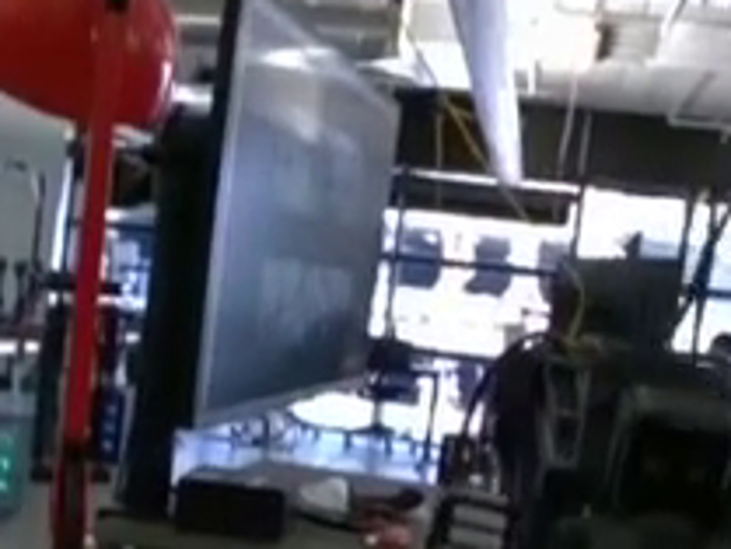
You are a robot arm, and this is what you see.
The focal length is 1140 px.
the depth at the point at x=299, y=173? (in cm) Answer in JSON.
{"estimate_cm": 124.7}
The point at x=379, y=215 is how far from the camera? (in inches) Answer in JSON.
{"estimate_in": 62.4}
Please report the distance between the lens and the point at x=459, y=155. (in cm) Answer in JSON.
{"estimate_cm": 503.0}
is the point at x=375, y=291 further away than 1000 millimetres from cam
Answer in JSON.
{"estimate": true}
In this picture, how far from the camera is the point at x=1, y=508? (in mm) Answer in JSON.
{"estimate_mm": 5064}
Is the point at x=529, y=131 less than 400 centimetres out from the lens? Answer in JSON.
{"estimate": false}
